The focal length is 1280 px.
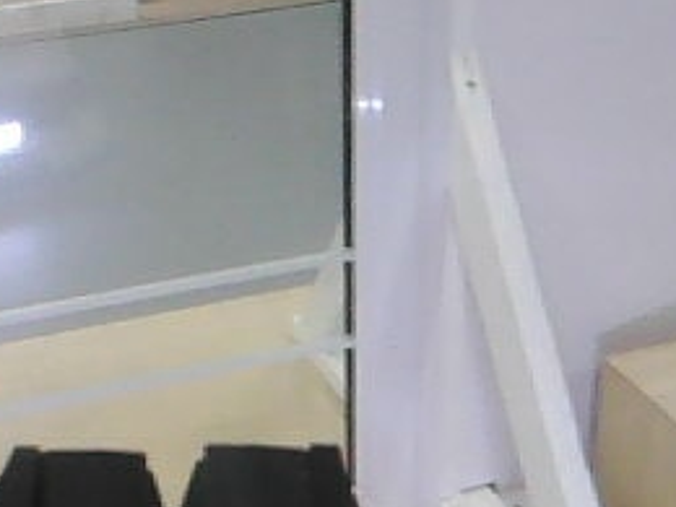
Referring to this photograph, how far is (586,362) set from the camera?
1529mm

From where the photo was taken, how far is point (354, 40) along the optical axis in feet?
4.145

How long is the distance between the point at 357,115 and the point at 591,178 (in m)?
0.289

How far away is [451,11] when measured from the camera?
1312 millimetres

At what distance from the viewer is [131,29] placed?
1207 millimetres

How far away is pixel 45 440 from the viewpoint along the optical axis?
4.034ft

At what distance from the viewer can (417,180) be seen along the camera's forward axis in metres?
1.372

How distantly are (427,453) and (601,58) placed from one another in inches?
19.67

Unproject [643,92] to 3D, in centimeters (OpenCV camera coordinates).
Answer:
(31.7, -17.0, 139.7)

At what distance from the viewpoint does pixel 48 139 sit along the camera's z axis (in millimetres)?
1217

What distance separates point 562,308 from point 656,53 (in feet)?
0.993

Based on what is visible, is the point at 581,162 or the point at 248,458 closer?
the point at 248,458

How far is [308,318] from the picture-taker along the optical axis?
1.424 meters

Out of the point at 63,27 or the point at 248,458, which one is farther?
the point at 63,27

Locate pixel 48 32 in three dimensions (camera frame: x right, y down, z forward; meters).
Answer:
(-0.270, -0.207, 1.175)

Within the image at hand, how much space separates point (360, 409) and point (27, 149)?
0.487 meters

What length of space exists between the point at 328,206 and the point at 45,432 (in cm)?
38.0

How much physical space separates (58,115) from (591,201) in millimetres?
593

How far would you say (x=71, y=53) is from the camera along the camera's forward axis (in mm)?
1193

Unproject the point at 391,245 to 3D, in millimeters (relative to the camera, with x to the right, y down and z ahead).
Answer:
(56, -9, 1399)

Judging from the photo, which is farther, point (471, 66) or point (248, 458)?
point (471, 66)
